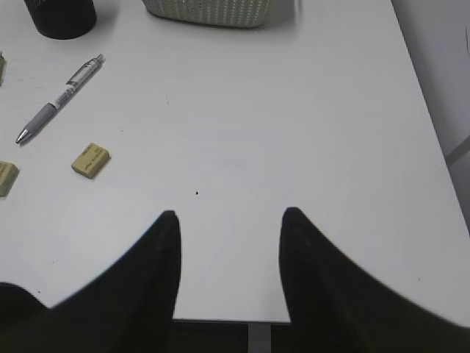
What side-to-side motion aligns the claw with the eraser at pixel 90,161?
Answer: left: 0.134 m
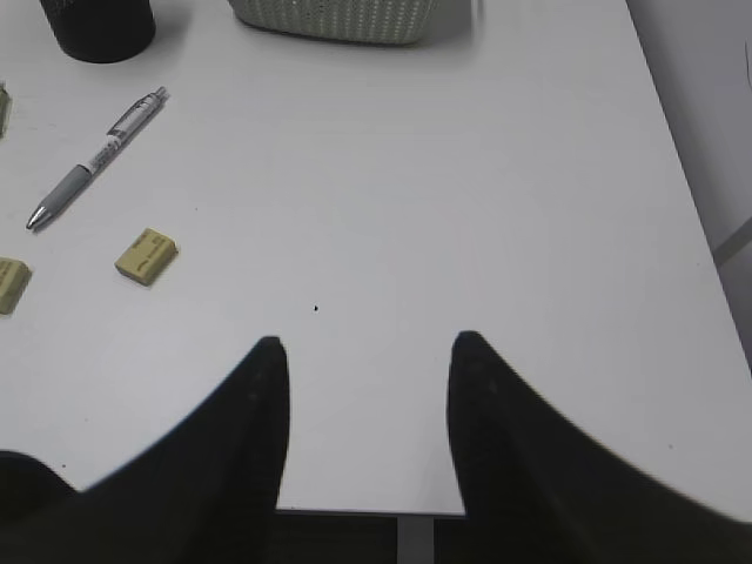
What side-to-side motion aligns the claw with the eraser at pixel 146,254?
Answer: left: 0.134 m
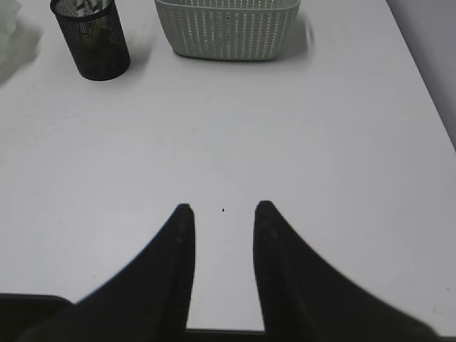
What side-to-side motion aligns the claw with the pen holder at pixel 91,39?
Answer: left: 0.164 m
